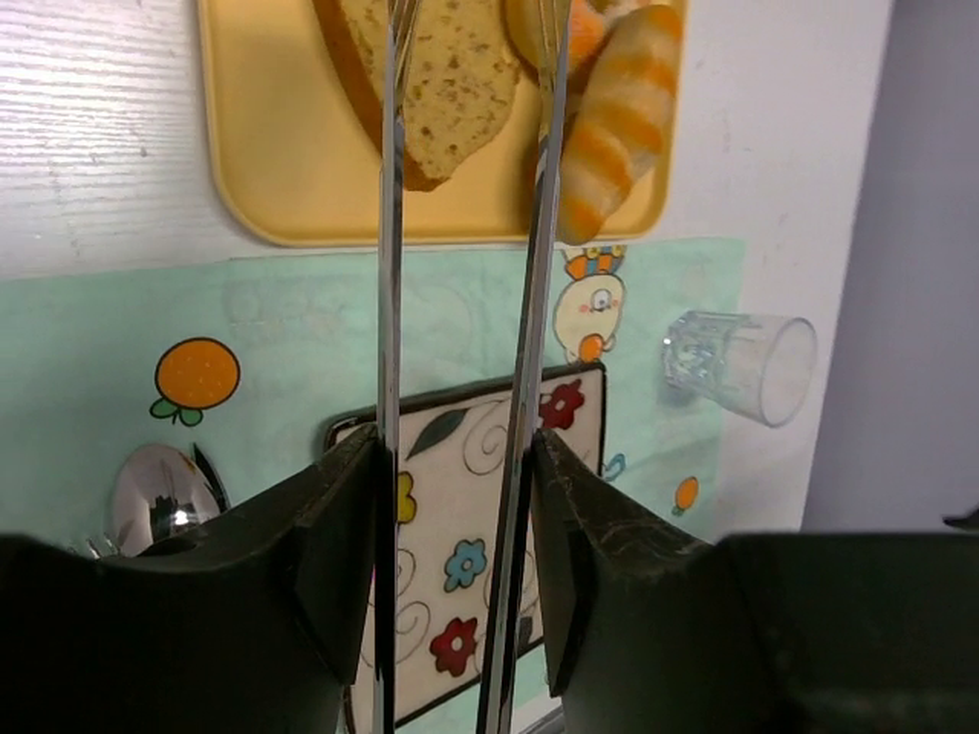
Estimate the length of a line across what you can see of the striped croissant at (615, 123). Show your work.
Real size ≈ 5.1 cm
Endpoints: (577, 110), (664, 141)
Size in the image = √((664 − 577)² + (141 − 110)²) = 92 px
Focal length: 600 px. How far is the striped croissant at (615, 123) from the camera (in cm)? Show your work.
Distance from the camera = focal length × real size / size in the image = 600 × 5.1 / 92 = 33.3 cm
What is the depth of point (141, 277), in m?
0.244
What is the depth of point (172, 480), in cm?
26.7
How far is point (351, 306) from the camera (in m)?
0.306
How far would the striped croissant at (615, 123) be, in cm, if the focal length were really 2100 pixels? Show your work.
Distance from the camera = focal length × real size / size in the image = 2100 × 5.1 / 92 = 116.4 cm
